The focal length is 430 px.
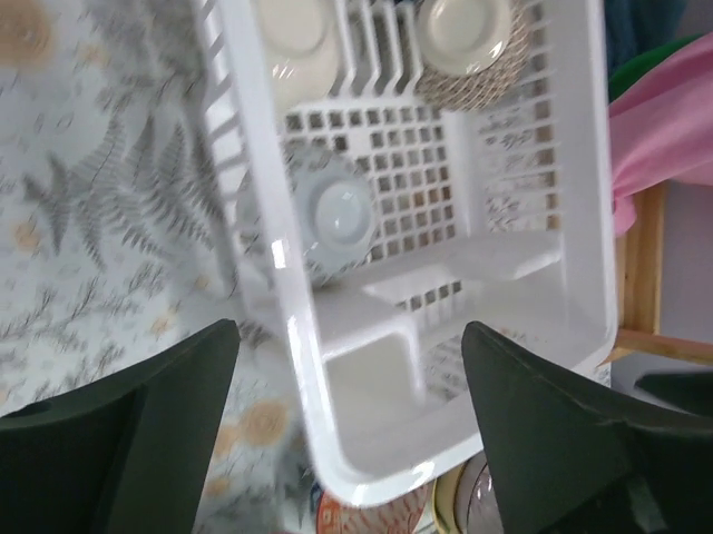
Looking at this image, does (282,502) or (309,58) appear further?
(282,502)

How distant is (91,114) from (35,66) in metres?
0.04

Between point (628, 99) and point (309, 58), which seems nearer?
point (309, 58)

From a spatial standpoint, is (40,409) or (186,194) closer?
(40,409)

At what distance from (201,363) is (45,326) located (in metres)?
0.21

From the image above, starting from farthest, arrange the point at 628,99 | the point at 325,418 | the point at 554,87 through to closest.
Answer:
1. the point at 628,99
2. the point at 554,87
3. the point at 325,418

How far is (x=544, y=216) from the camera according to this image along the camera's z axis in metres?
0.41

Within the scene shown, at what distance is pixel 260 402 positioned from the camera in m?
0.35

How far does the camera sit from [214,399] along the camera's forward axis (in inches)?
4.99

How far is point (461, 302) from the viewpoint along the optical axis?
46.8 centimetres

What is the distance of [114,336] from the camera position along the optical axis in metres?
0.29

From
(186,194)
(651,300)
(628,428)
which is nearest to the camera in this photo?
(628,428)

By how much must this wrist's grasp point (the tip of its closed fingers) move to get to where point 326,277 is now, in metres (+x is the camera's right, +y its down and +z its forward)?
(-0.020, -0.016, 0.176)

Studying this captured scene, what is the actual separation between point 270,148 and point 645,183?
1.645 ft

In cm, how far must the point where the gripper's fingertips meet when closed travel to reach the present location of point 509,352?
5.7

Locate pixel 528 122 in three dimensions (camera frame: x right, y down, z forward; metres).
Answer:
(0.156, -0.140, 0.397)

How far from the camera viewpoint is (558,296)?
411 millimetres

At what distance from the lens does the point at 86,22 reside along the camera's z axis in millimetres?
268

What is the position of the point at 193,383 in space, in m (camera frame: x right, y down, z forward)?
(-0.043, 0.028, 0.111)

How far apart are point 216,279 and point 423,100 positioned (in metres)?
0.25

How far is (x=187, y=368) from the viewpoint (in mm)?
107

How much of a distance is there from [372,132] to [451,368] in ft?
0.72

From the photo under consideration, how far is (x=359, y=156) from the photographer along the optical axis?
1.233 ft

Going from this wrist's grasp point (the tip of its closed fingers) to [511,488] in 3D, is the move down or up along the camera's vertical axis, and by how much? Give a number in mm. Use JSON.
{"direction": "down", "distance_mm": 34}

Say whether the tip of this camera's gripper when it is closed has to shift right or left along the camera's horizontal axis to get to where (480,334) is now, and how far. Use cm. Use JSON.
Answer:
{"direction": "right", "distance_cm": 4.1}

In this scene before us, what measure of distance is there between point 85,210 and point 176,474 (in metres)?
0.23

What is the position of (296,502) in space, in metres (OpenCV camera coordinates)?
(-0.055, 0.202, 0.380)
